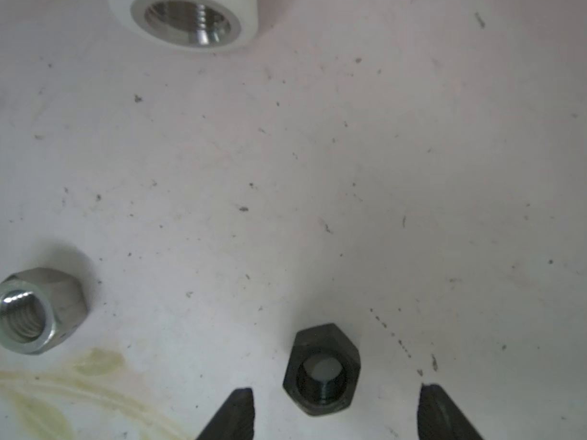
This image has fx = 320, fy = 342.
jaw tips to the black nut located at [323, 367] forward along the approach axis (inches): 0.7
distance, fingertips to the silver nut located at [35, 305] (inches): 4.4
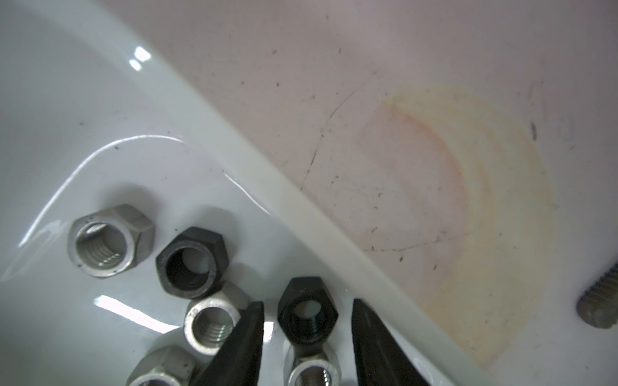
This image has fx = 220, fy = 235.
jaw tips to the silver nut located at [110, 240] forward along the approach axis (inches): 0.3
distance, fingertips to the pipe fitting located at [213, 314] (inches): 1.7
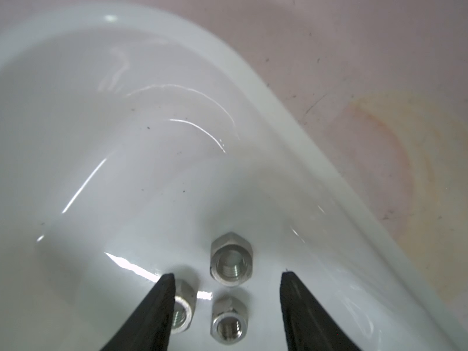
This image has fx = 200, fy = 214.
jaw tips to the silver hexagonal metal nut located at [185, 297] forward along the approach axis (inches): 0.4
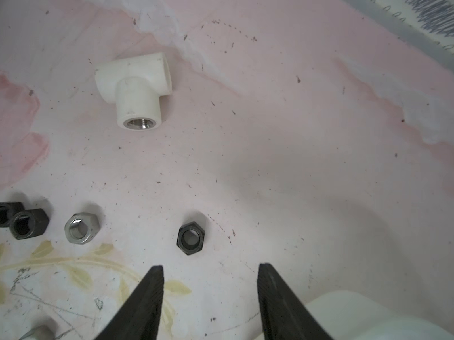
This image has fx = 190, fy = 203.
jaw tips to the silver nut located at [82, 227] forward along the approach axis (inches): 3.1
